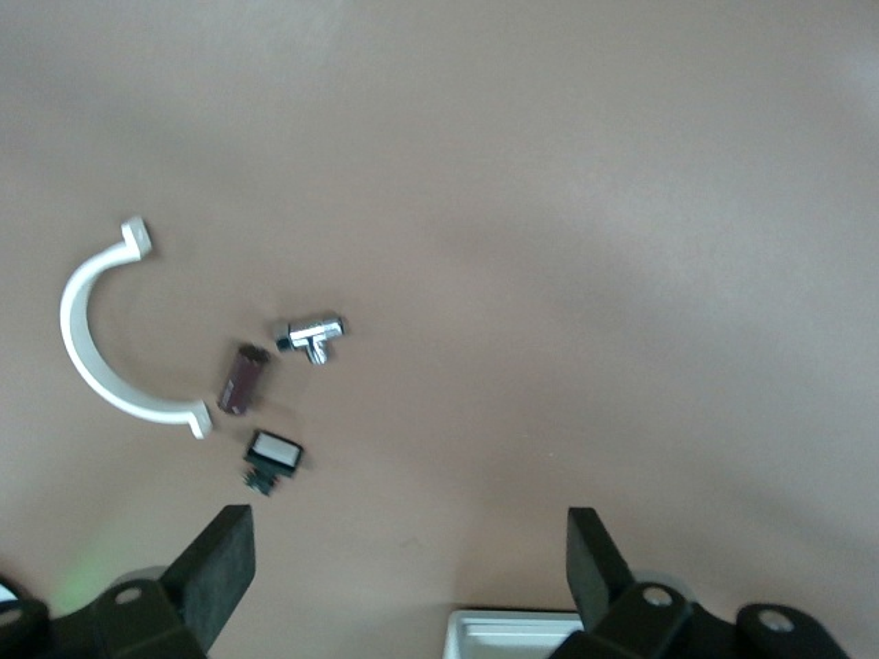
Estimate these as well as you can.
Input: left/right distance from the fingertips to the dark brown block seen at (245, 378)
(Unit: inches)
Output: 7 in left.
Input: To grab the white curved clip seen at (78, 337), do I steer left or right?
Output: left
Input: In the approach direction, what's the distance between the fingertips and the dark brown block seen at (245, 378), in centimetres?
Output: Still 31 cm.
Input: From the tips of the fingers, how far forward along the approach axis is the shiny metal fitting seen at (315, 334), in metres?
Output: That'd be 0.31 m.
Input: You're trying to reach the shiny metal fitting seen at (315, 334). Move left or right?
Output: Should be left.
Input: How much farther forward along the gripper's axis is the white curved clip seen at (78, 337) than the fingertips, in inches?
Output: About 12 in.
